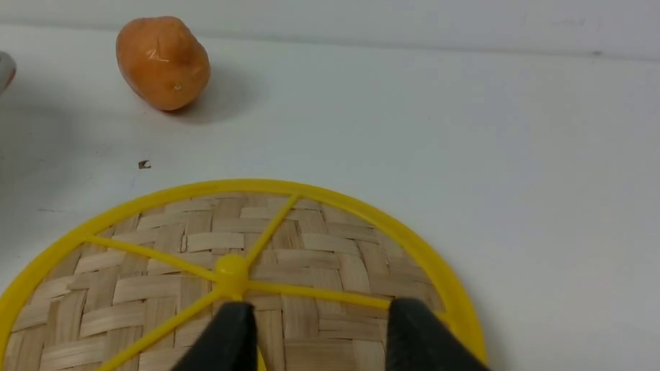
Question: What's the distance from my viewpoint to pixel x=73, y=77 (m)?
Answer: Approx. 0.523 m

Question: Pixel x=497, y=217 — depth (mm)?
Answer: Approx. 394 mm

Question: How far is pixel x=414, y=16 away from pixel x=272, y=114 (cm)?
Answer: Approx. 17.6 cm

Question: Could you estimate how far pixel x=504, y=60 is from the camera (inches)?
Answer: Approx. 22.6 in

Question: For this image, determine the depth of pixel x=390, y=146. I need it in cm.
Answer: Approx. 45.4 cm

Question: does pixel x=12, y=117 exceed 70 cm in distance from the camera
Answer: No

